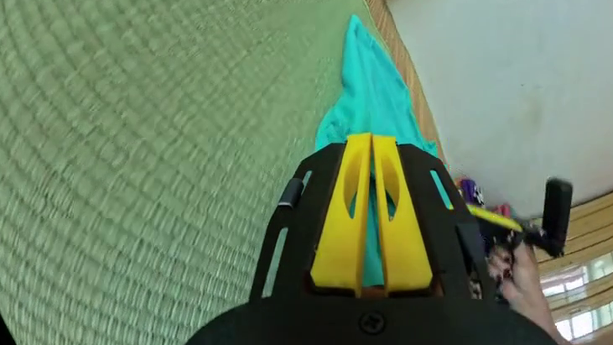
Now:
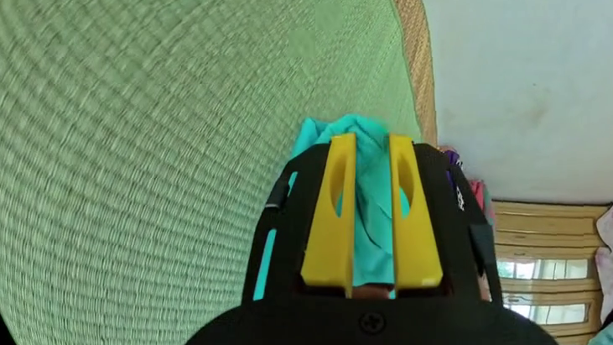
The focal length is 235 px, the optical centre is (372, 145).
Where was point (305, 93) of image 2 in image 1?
[321, 67]
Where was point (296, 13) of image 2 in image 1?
[305, 9]
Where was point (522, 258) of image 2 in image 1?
[569, 268]
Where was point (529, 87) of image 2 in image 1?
[519, 89]
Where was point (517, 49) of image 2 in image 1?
[496, 56]
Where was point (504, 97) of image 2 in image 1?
[500, 107]
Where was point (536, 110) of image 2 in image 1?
[533, 110]
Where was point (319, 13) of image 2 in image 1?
[321, 15]
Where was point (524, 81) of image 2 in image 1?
[512, 85]
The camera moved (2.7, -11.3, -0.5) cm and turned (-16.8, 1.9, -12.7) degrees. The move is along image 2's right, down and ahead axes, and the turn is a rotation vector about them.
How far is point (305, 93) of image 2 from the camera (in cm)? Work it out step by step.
In image 1: (321, 67)
Lens distortion: small
Without the rotation = (321, 67) rotated by (16.8, -1.9, 12.7) degrees = (334, -34)
Parallax in y = -34 − 93 = -127 px
Pixels from centre = -34 − 145 = -179 px
Depth = (focal length × move down − pixels from centre × move ahead) ÷ parallax = (235 × (-11.3) − (-179) × (-0.5)) ÷ (-127) = (-2655.5 − 89.5) ÷ (-127) = -2745 ÷ (-127) = 21.6 cm
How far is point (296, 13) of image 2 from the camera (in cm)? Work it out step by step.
In image 1: (305, 9)
Lens distortion: too large to triangulate
Depth ≈ 18.2 cm
